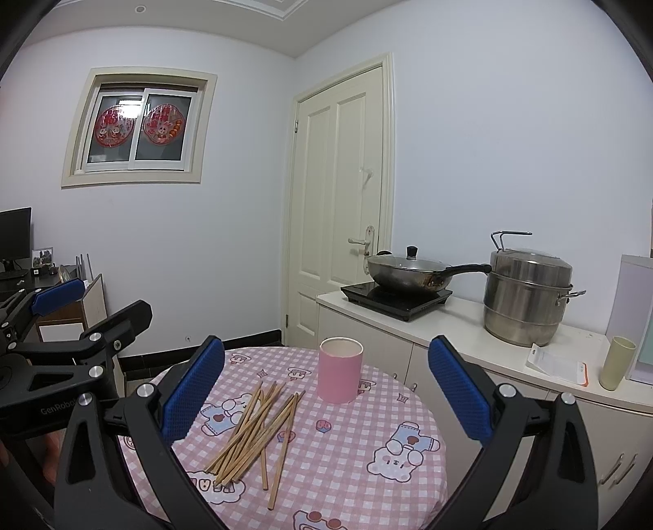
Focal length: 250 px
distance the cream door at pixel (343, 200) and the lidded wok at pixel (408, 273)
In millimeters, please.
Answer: They're about 827 mm apart.
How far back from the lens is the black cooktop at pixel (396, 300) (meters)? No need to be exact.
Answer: 0.76 m or so.
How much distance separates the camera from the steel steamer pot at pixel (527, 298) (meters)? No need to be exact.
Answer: Somewhere near 0.47 m.
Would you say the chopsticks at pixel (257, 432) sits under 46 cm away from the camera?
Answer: Yes
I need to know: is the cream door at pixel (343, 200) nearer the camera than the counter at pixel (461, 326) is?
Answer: No
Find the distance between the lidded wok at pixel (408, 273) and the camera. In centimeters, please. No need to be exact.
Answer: I'd say 73 cm.
